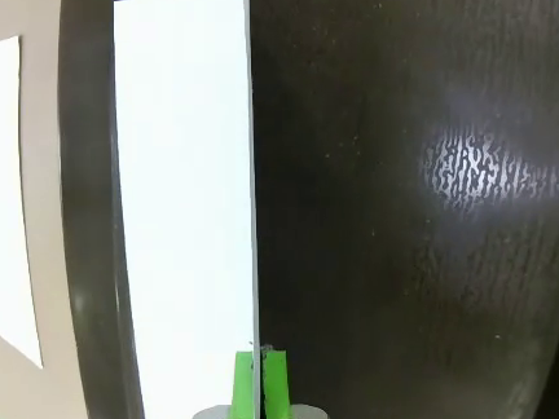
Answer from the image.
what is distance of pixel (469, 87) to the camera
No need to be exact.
around 16 cm
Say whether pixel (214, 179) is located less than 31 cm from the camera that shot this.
yes
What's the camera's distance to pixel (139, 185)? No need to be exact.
around 26 cm
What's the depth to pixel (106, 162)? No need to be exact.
around 26 cm
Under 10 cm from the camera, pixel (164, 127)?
no
